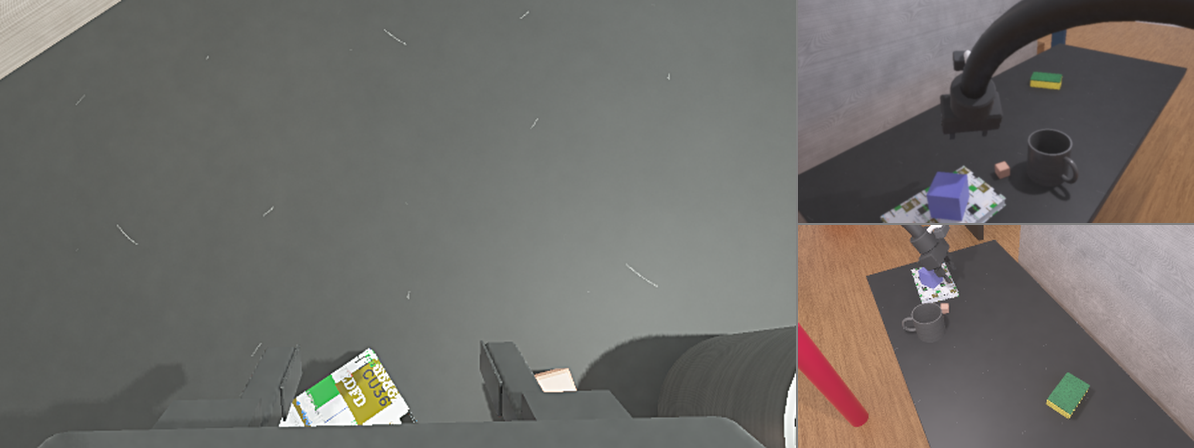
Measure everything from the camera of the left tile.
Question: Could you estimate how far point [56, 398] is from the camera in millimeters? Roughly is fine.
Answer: It's roughly 249mm from the lens.

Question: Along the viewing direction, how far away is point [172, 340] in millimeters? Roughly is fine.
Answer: 255mm or so.

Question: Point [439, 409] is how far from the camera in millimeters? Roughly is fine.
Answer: Depth: 238mm.

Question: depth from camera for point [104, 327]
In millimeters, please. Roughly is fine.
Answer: Roughly 259mm from the viewpoint.

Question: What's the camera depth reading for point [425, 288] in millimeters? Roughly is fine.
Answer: Depth: 257mm.

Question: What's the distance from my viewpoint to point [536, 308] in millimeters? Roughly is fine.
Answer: Depth: 251mm.

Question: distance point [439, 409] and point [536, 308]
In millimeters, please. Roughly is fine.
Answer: I get 72mm.

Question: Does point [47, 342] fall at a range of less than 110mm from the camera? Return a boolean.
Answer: False

